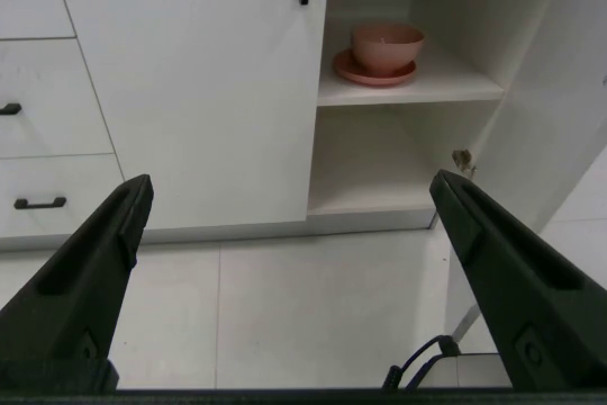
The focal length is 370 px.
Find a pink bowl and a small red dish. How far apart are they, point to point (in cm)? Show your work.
Pink bowl: pixel (400, 45), depth ≈ 69.9 cm
Small red dish: pixel (345, 65), depth ≈ 76.3 cm
Difference across the image ≈ 9.3 cm
Depth difference = 76.3 - 69.9 = 6.4 cm
Total distance = √(difference across the image² + depth difference²) = √(9.3² + 6.4²) = 11.3 cm
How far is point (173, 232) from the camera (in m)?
0.919
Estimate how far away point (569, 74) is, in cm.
59.2
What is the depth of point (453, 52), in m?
0.853
